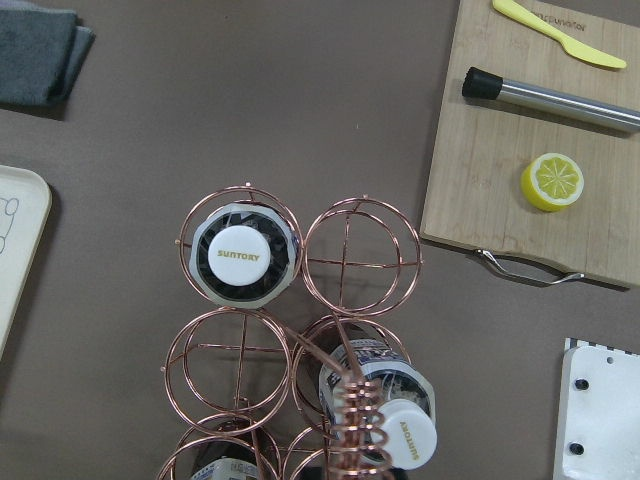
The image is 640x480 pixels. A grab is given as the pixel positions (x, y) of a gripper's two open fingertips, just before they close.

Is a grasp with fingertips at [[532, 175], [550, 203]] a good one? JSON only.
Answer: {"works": false, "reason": "too_narrow"}

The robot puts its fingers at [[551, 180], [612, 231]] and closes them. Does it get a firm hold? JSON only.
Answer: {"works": false, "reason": "finger_hits_object"}

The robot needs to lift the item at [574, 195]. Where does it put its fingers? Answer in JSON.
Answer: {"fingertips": [[524, 156], [572, 214]]}

